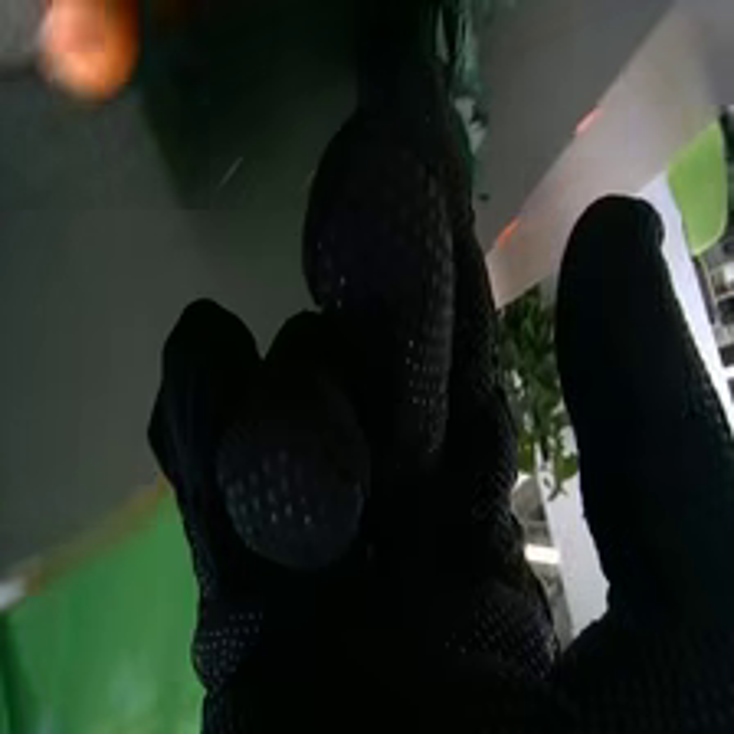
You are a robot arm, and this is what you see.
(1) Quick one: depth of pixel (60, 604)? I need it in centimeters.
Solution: Approx. 114.7 centimeters
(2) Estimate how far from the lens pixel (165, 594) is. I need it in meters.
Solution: Approx. 1.227 meters
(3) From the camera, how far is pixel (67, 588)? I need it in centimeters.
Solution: Approx. 115.8 centimeters
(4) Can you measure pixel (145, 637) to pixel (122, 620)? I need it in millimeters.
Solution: Approx. 77 millimeters
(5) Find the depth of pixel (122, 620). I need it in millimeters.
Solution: Approx. 1183 millimeters
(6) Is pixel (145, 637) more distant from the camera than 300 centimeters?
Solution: No
